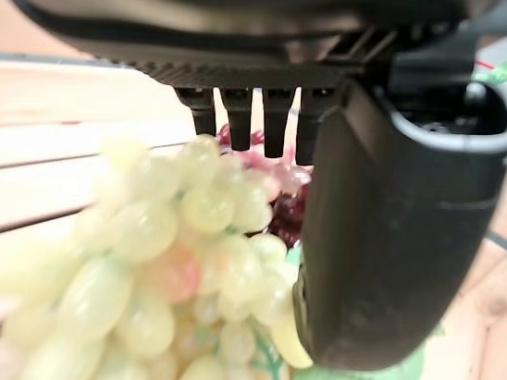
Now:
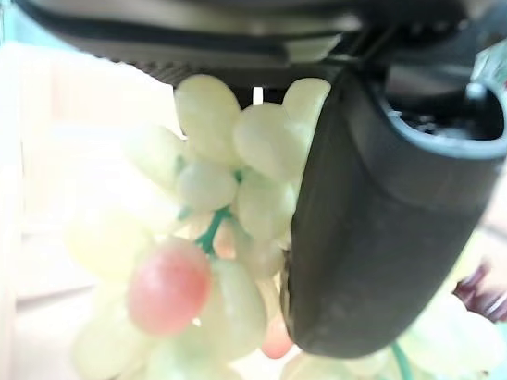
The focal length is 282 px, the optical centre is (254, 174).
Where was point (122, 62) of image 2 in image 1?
on the gripper
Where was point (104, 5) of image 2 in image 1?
on the gripper
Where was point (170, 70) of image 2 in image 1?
on the gripper
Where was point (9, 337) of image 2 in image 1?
out of view
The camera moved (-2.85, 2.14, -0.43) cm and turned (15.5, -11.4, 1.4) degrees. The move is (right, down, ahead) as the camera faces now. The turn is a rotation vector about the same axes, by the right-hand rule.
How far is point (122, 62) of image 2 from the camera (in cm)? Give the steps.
Same point in image 1: it moves with the camera, so can't triangulate
Estimated depth: about 6.2 cm
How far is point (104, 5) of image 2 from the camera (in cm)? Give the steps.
Same point in image 1: it moves with the camera, so can't triangulate
Estimated depth: about 4.7 cm
